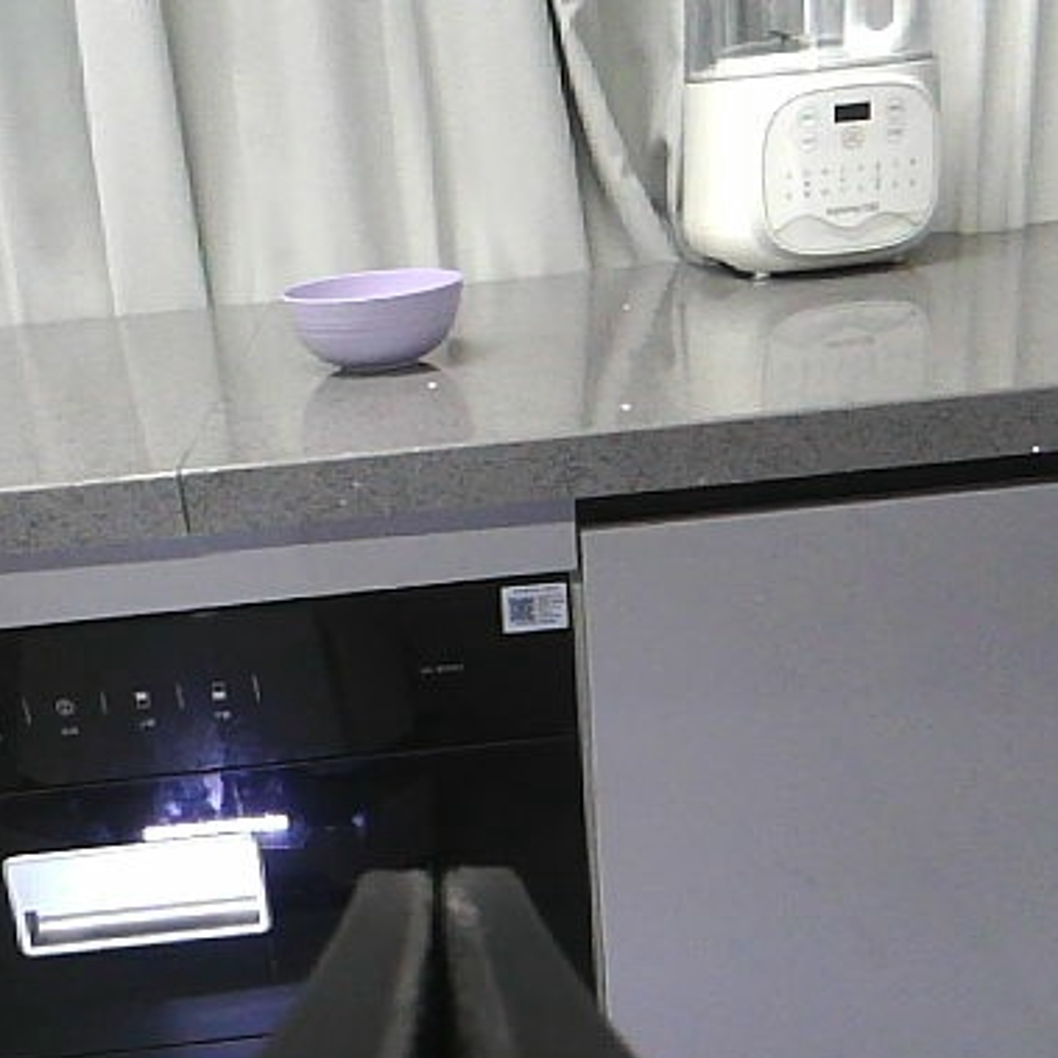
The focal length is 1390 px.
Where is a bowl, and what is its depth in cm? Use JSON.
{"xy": [375, 319], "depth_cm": 95.8}
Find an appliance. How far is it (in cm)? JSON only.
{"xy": [810, 96], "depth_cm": 113.1}
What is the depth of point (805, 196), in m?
1.16
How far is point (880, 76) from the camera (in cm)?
113.5
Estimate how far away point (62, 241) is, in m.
1.37
